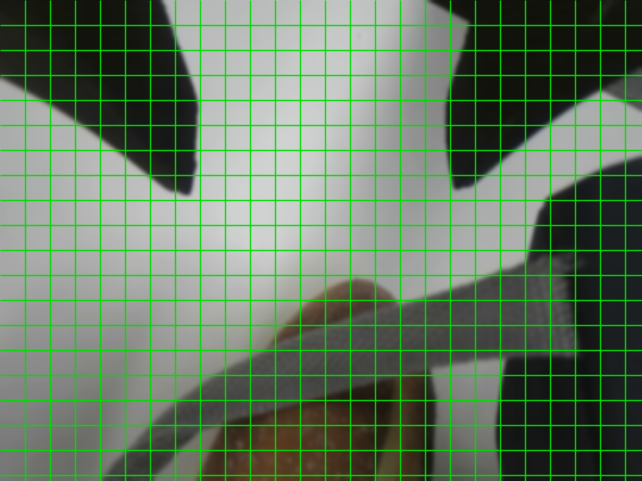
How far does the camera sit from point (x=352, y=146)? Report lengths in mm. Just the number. 234
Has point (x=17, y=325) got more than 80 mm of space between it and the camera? Yep
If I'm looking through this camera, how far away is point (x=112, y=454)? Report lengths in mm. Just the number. 181
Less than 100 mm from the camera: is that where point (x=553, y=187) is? Nope
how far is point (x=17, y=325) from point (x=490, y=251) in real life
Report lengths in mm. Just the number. 203
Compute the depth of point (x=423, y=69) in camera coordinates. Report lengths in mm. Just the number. 256
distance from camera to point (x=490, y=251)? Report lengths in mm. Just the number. 237
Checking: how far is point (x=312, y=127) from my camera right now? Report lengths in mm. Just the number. 232
